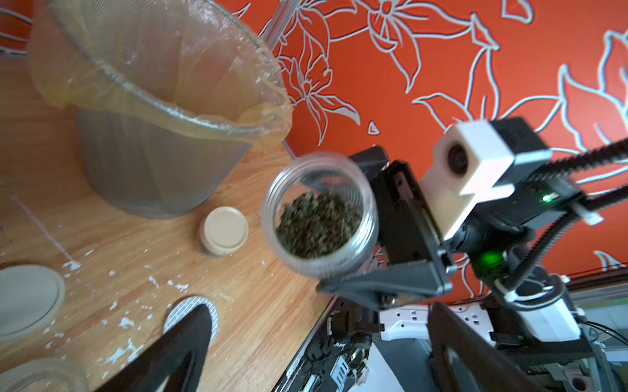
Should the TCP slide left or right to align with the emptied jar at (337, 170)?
Should be right.
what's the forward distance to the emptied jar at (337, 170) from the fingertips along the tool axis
About 0.079 meters.
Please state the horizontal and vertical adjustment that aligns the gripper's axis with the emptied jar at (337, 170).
Go 0.013 meters right and 0.031 meters up.
